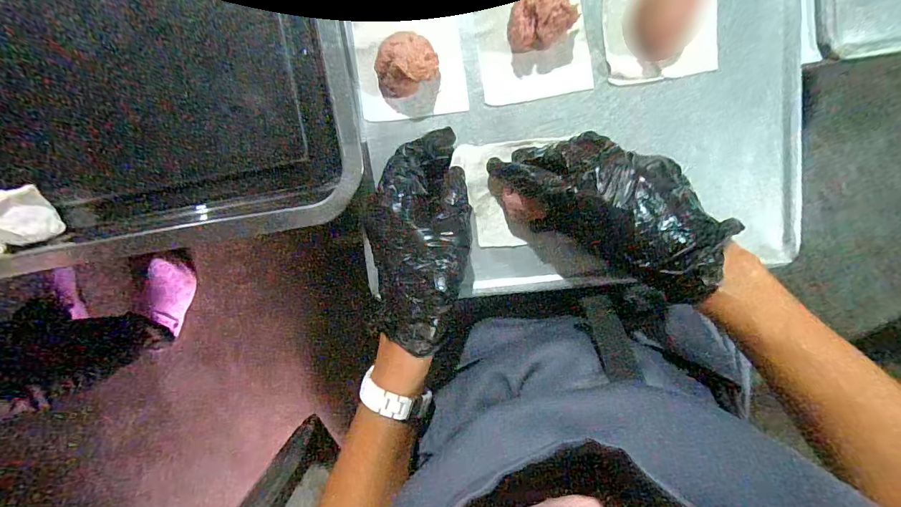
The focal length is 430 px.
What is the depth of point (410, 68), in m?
0.294
